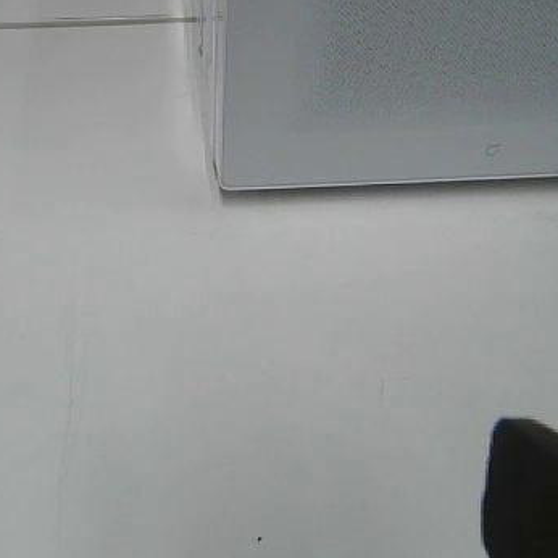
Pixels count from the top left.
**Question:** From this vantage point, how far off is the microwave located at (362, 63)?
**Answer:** The microwave sits about 46cm away.

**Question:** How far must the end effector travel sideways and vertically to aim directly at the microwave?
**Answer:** Jog 11cm right and 3cm up.

